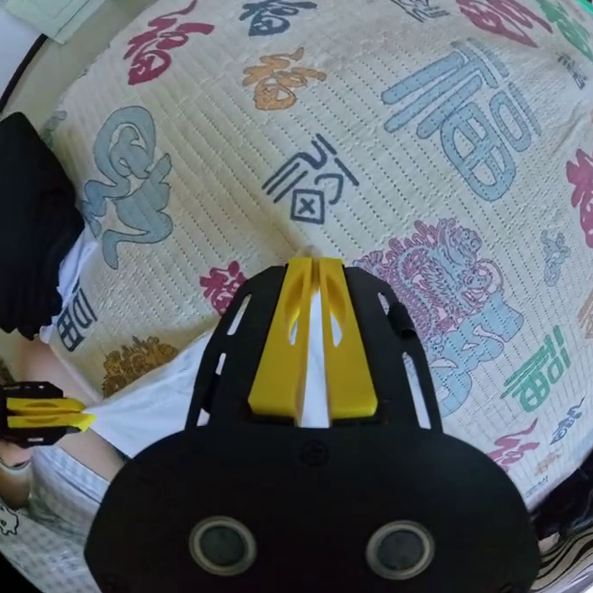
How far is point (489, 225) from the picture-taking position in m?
0.169

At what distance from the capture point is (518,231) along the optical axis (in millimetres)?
165

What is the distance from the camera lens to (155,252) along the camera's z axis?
0.701ft

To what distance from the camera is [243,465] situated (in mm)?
47

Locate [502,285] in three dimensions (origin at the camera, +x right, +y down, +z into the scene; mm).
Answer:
(191, -5, 179)

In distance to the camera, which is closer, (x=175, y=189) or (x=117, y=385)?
(x=175, y=189)

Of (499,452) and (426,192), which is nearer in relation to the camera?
(426,192)

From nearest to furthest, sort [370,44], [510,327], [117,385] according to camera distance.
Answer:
[370,44] → [510,327] → [117,385]

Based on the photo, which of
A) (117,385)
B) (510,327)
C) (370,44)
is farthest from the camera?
(117,385)

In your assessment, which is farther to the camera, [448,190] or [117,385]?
[117,385]

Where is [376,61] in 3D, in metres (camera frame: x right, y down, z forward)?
(0.068, -0.208, 0.147)

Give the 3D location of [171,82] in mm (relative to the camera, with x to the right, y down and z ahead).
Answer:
(-135, -209, 171)

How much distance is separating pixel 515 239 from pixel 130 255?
0.379m

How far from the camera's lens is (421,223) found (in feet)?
0.581

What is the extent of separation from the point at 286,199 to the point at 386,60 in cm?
16.4

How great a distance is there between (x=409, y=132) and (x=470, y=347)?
204 mm

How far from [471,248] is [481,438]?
23.1 centimetres

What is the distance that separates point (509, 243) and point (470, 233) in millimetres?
48

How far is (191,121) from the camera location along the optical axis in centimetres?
18.0

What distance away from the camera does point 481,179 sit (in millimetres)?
161

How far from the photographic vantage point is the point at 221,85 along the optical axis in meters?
0.169

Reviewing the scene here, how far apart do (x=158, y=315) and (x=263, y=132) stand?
0.197 metres

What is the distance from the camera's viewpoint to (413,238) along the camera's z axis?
181 mm
